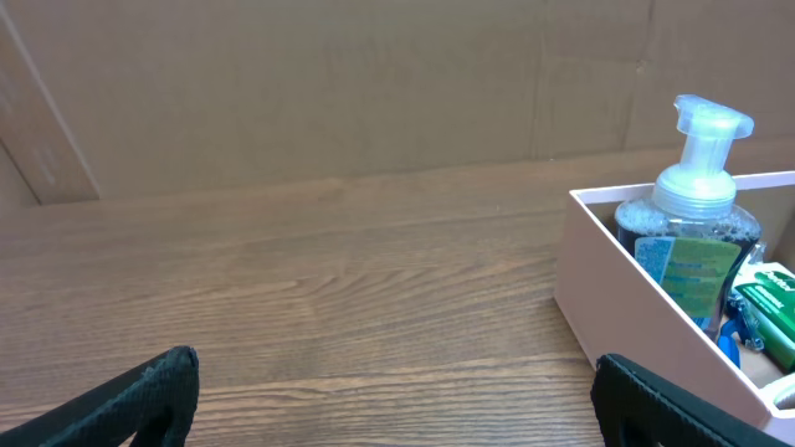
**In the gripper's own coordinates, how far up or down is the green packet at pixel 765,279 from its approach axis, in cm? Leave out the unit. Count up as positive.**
-10.0

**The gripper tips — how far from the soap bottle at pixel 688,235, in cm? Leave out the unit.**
23.9

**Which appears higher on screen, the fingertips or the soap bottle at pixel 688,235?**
The soap bottle at pixel 688,235

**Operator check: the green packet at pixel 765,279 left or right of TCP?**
right

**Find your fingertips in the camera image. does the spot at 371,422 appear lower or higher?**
Lower

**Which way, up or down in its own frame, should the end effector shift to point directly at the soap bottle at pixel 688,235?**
down

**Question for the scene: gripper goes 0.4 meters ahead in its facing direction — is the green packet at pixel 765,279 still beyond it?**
No

